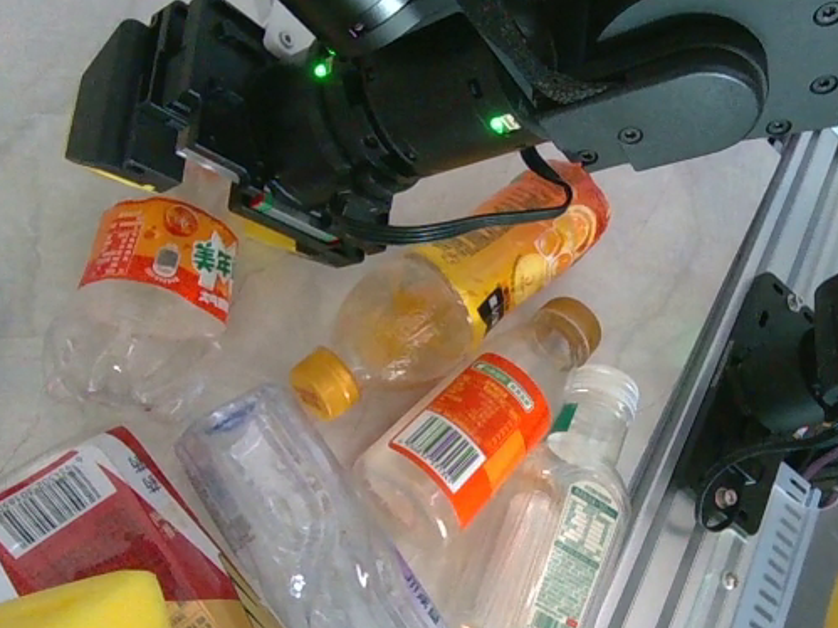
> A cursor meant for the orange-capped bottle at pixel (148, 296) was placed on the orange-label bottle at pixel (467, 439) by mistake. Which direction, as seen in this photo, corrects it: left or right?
Left.
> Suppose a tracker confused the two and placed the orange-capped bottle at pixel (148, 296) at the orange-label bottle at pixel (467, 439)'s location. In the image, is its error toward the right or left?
Right.
